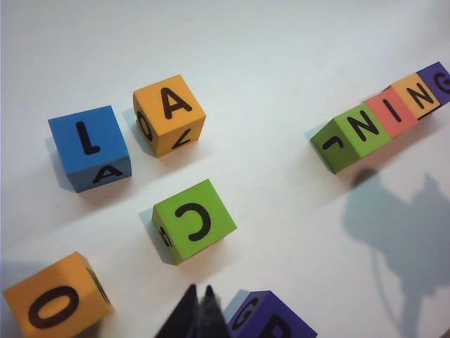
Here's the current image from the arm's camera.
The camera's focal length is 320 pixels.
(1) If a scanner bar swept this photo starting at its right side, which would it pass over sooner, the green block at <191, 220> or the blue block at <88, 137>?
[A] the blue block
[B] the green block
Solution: B
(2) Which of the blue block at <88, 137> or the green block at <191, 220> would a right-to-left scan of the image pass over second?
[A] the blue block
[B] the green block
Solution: A
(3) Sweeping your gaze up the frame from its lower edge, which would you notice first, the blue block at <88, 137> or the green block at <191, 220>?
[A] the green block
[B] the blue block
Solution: A
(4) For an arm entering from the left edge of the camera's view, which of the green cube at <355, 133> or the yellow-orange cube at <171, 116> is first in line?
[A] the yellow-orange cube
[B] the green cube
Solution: A
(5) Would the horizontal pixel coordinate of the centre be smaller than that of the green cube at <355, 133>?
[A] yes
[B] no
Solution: A
